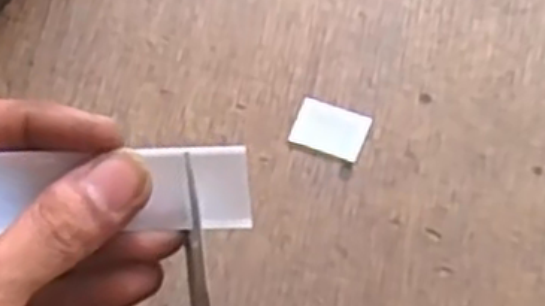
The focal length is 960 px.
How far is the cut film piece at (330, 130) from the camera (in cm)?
35.4
